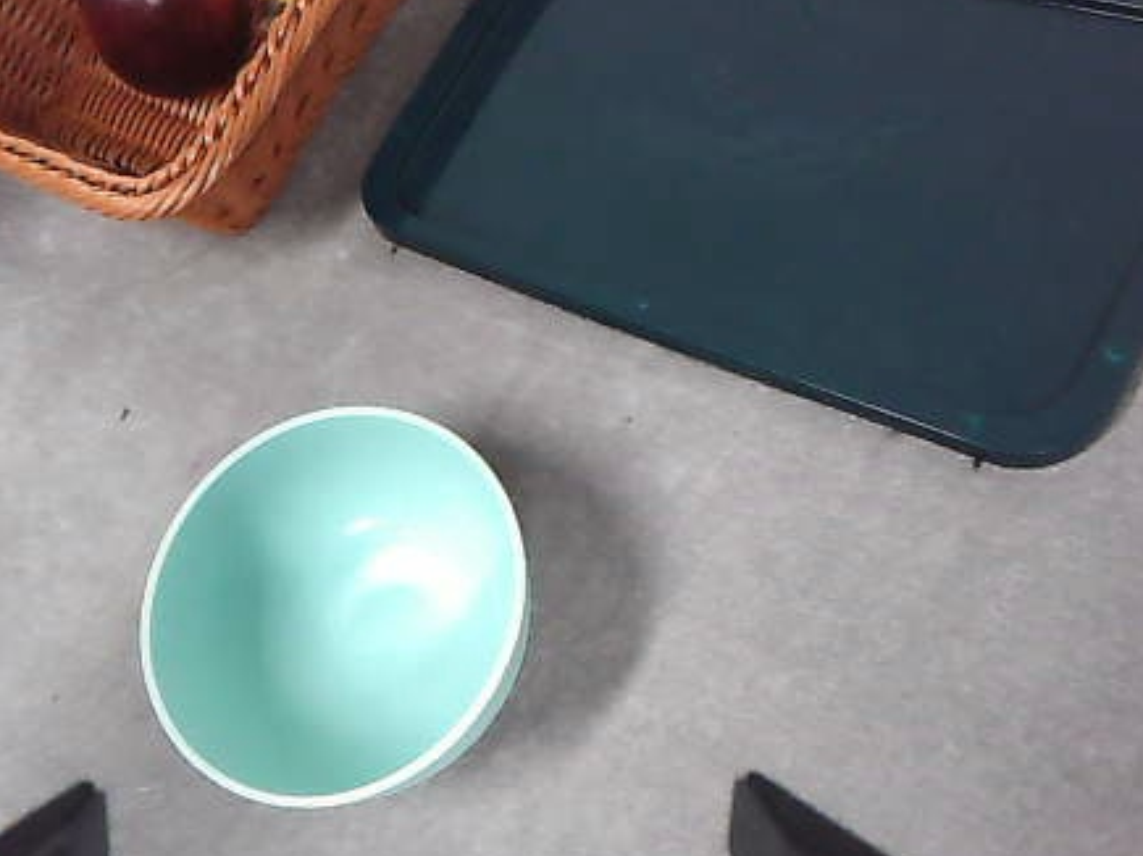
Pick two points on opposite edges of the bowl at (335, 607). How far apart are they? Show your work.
True span ≈ 11.9 cm
Opposite edges: (333, 410), (333, 804)
Span in the image = 804 − 410 = 394 px
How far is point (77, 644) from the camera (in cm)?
43.0
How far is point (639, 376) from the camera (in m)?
0.389
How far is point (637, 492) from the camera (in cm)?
37.6
